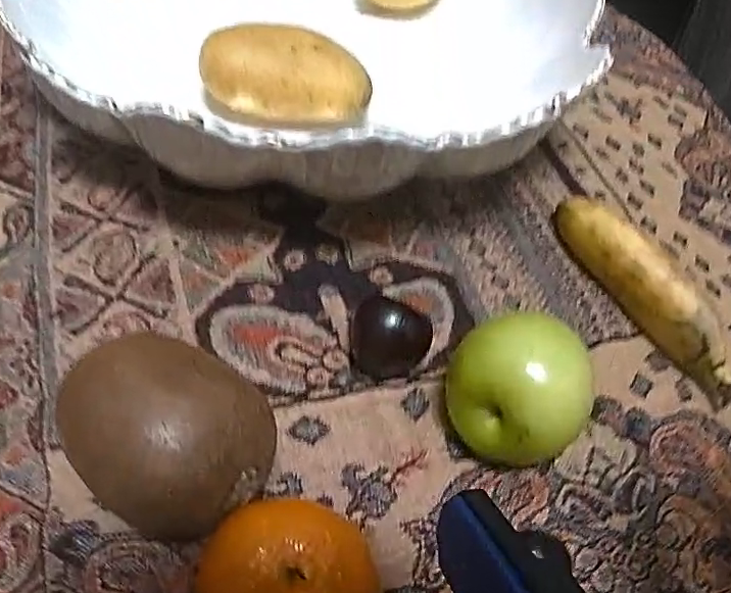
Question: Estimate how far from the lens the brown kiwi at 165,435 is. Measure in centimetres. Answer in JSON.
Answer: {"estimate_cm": 14.7}

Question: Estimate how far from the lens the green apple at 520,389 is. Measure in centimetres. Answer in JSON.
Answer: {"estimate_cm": 17.9}

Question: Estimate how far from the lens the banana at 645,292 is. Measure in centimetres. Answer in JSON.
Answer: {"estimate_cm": 23.0}

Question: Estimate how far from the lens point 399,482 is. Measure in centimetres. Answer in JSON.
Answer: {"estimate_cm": 19.4}

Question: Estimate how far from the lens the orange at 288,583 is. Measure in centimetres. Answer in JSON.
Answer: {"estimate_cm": 13.9}

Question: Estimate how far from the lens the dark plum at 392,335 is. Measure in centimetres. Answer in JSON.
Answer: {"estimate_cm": 20.5}

